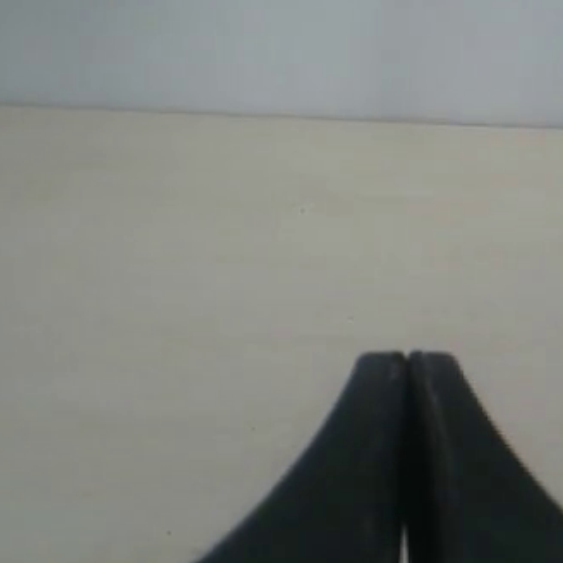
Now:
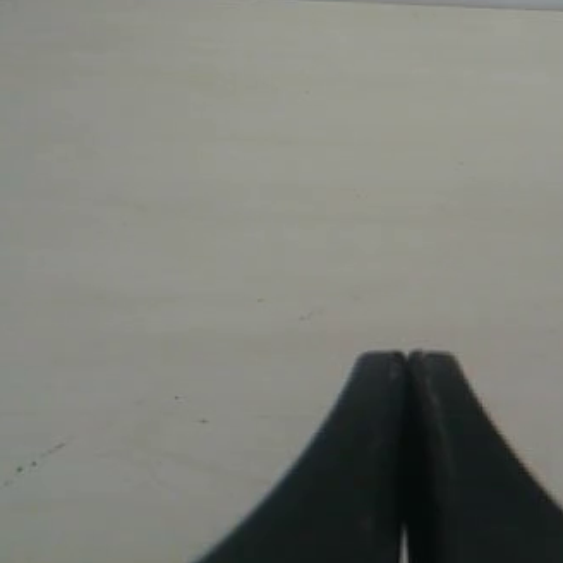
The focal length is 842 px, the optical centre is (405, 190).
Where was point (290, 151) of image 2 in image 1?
[284, 274]
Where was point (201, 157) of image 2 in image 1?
[197, 280]
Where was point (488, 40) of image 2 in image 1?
[477, 160]
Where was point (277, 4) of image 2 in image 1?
[274, 124]
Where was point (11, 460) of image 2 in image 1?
out of view
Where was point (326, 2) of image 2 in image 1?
[322, 122]
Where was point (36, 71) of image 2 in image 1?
[38, 193]
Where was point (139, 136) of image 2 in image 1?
[137, 259]
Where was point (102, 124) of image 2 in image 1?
[100, 247]
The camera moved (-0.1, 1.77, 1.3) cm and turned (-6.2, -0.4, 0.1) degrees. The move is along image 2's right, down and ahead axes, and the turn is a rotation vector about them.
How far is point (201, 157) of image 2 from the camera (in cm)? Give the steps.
In image 1: (197, 280)
Lens distortion: small
Without the rotation = (197, 280) rotated by (6.2, 0.4, -0.1) degrees = (204, 189)
Disparity in y = 189 − 157 = 32 px
Pixels from centre = 189 − 190 = -1 px
Depth = (focal length × move down − pixels from centre × move ahead) / disparity = (842 × 1.77 − (-1) × 1.3) / 32 = (1490.34 − (-1.3)) / 32 = 1491.64 / 32 = 46.6 cm
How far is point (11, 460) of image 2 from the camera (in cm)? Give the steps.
In image 1: out of view, so can't triangulate
Estimated depth ≈ 30.9 cm
